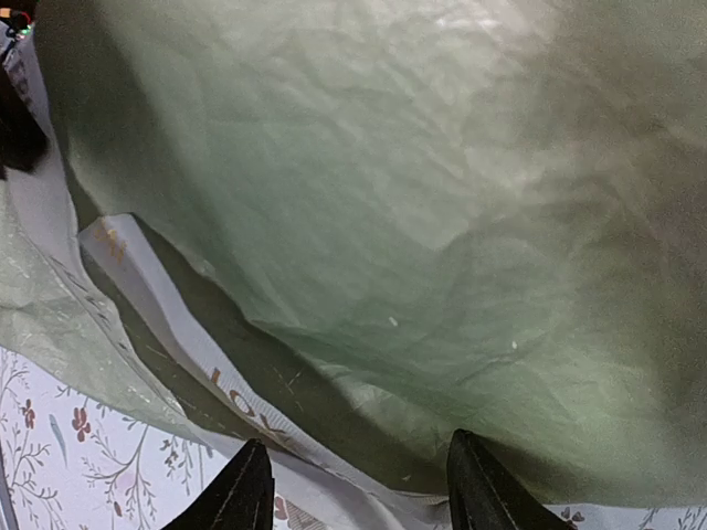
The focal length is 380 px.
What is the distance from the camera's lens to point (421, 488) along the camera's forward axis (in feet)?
0.338

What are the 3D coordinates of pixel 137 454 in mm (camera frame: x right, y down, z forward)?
(-99, 87, 137)

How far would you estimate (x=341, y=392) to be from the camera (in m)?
0.103

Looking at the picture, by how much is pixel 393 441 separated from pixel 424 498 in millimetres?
25

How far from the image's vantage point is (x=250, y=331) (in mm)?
102

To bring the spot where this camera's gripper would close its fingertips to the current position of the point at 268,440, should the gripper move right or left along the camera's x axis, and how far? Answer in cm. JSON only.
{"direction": "left", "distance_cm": 2.9}

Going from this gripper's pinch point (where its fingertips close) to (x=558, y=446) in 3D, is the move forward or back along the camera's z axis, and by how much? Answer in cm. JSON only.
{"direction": "back", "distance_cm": 2.1}

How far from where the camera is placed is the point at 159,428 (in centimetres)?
13.6

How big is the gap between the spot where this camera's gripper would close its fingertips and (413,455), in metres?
0.019

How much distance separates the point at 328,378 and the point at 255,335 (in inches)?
0.94

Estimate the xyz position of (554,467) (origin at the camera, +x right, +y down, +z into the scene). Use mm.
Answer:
(51, 52, 77)

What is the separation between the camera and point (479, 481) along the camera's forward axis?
0.224ft

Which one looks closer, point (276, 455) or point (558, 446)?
point (558, 446)

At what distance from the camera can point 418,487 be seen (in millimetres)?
103

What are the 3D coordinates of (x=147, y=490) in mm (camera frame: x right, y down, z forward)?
(-95, 104, 132)

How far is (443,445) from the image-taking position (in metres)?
0.100

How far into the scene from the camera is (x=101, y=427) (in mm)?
144

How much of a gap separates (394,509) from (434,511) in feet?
0.043

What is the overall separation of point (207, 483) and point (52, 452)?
0.120m

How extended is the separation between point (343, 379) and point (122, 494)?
0.139 metres

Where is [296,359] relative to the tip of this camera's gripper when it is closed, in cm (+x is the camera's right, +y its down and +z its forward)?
(-1.8, -2.5, 1.0)

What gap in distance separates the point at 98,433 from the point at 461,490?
0.169m

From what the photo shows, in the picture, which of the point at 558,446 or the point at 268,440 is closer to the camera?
the point at 558,446

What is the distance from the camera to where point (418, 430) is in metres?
0.101
